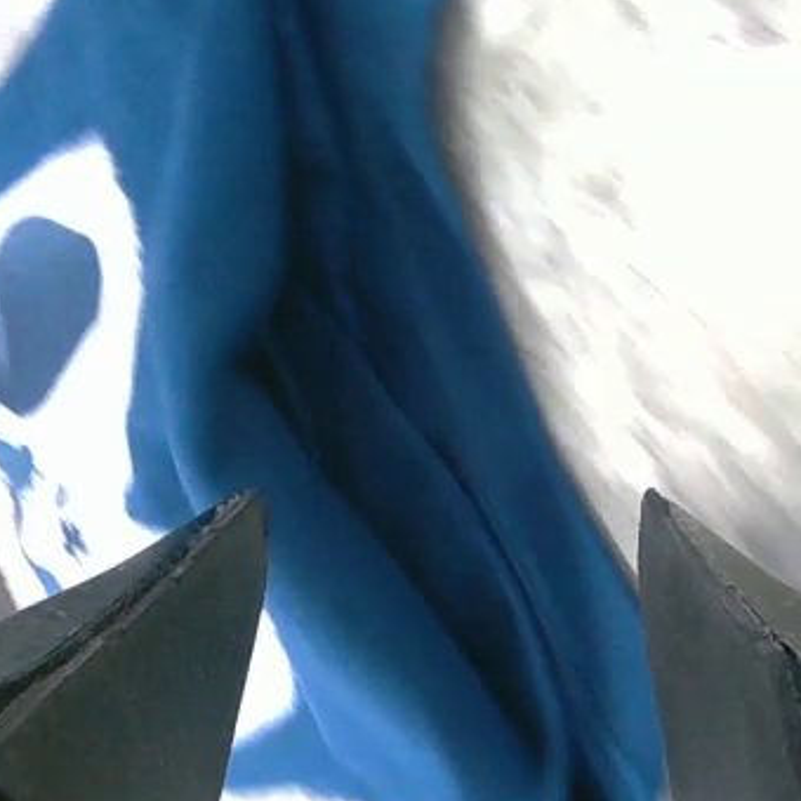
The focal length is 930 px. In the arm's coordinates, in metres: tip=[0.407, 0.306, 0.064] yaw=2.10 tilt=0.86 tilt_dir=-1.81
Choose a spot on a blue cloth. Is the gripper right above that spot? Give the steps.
Blue cloth: at (312, 354)
Going straight down, the gripper lands at: (605, 438)
Offset right in the picture ≈ -0.072 m
Offset up in the picture ≈ 0.007 m
Picture right, in the arm's axes = (cos(yaw), sin(yaw)) = (cos(2.10), sin(2.10)) = (-0.505, 0.863)
Picture up, in the arm's axes = (-sin(yaw), cos(yaw)) = (-0.863, -0.505)
Move = offset right * picture right + offset up * picture up = -0.072 * (-0.505, 0.863) + 0.007 * (-0.863, -0.505) = (0.030, -0.066) m
New position = tip + move = (0.407, 0.306) + (0.030, -0.066) = (0.437, 0.240) m
Length of the move = sqrt(0.030^2 + (-0.066)^2) = 0.072 m
Lined up (within 0.02 m)? 0.072 >= 0.02, so no
